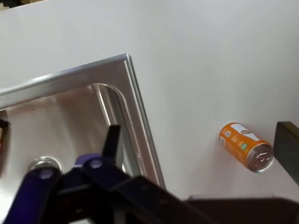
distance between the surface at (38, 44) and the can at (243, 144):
15.0 in
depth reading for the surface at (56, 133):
24.1 in
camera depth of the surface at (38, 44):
17.7 in
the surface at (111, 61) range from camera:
18.8 in
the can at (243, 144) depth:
19.4 in
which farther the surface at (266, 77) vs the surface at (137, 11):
the surface at (266, 77)
